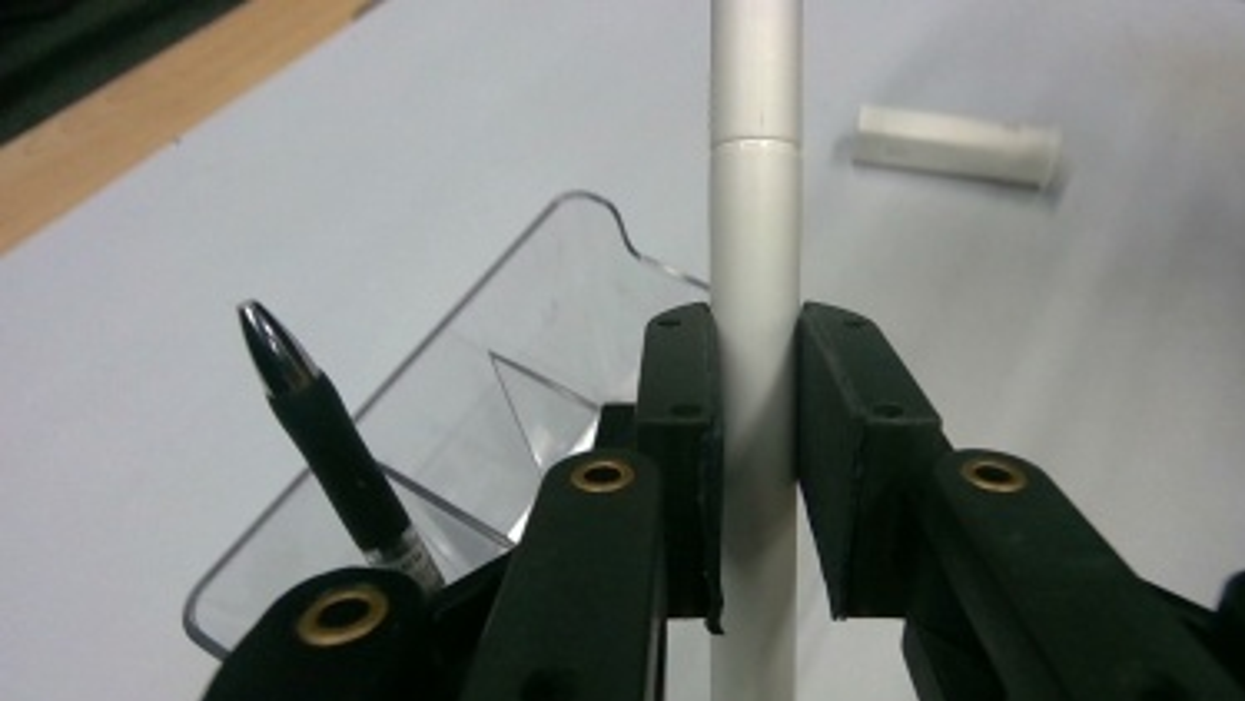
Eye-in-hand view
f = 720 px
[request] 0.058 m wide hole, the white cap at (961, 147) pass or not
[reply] yes
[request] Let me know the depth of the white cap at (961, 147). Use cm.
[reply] around 31.9 cm
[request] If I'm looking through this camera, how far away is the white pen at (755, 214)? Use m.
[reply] around 0.088 m
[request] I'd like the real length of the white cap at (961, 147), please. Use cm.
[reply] around 8.7 cm
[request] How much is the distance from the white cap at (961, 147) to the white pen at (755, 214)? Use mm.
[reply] around 271 mm
